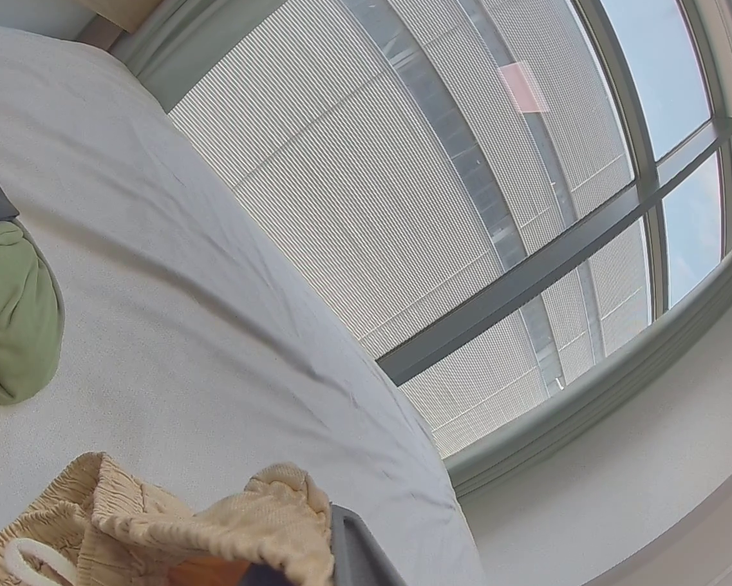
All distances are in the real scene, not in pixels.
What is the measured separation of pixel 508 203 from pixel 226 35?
1.205m

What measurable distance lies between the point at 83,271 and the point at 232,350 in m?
0.215

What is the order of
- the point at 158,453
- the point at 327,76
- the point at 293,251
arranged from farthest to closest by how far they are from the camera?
the point at 293,251 > the point at 327,76 > the point at 158,453

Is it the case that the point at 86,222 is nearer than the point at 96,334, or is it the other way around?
the point at 96,334

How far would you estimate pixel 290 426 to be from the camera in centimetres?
43.6

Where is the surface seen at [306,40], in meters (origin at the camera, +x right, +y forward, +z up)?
(-0.168, 0.980, 0.851)

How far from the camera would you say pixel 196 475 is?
9.35 inches

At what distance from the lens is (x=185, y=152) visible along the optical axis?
2.593ft

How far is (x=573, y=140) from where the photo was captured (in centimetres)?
133.4

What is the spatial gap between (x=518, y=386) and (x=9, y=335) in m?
1.964

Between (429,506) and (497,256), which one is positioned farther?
(497,256)

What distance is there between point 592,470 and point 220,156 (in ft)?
7.908

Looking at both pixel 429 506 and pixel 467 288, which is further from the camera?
pixel 467 288

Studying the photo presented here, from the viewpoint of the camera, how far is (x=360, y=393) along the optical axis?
2.818ft

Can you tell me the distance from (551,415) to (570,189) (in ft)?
3.749

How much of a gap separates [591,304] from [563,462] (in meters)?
0.935

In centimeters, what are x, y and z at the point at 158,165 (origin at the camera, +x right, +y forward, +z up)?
(-40.0, 57.0, 26.7)

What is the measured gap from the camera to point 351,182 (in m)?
1.215

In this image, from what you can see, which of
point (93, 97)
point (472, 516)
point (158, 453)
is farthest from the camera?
point (472, 516)

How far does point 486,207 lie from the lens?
4.522 ft

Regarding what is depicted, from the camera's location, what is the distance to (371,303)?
1.436m

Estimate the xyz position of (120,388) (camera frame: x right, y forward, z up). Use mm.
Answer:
(-202, 222, -75)

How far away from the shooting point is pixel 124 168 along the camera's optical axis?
1.437 feet
